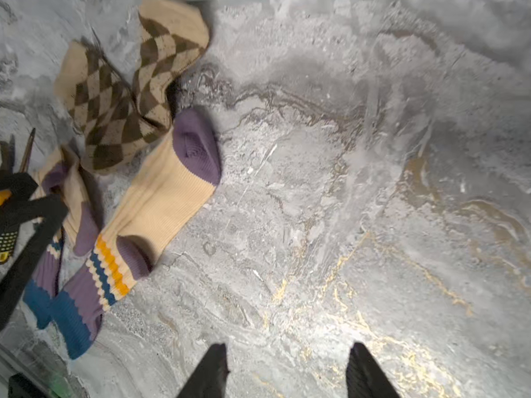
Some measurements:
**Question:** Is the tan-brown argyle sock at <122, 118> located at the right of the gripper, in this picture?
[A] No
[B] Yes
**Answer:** A

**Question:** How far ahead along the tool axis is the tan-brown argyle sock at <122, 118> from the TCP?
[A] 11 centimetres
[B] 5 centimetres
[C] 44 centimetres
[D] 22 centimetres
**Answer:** D

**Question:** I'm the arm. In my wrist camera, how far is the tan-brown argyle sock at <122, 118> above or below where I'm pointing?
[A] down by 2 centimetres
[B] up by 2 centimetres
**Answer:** B

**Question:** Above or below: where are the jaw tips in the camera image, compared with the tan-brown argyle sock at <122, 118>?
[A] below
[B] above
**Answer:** A

